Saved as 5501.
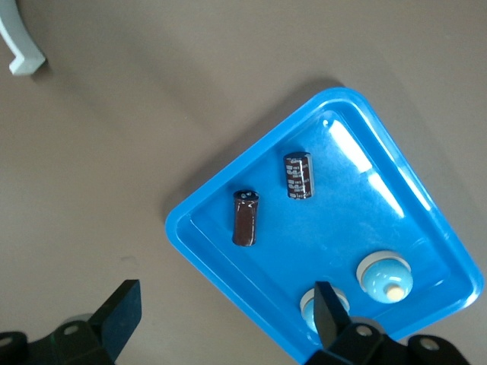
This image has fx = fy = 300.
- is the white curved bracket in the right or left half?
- Left
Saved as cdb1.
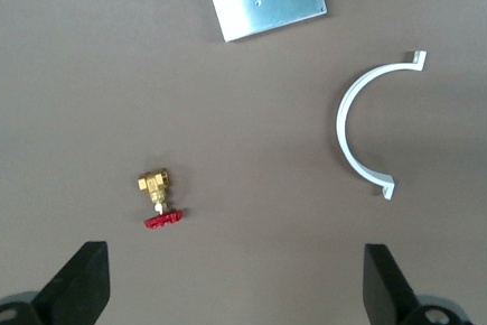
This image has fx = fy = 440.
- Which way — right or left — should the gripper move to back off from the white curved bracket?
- Left
